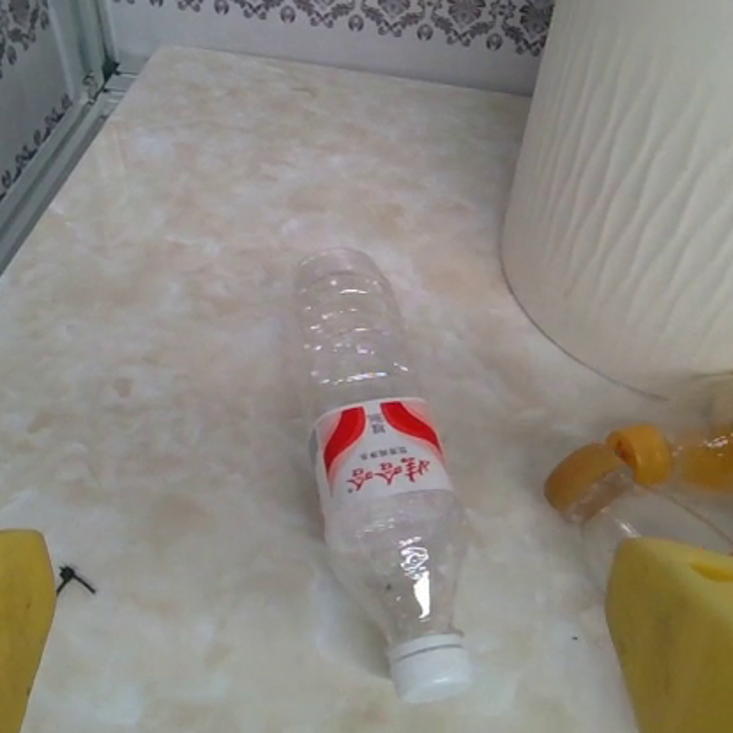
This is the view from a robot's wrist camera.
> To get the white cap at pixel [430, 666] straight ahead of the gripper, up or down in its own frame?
Down.
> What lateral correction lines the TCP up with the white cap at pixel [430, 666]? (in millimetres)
Right: 39 mm.
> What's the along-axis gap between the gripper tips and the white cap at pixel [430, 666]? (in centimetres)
Approximately 11.3 cm.
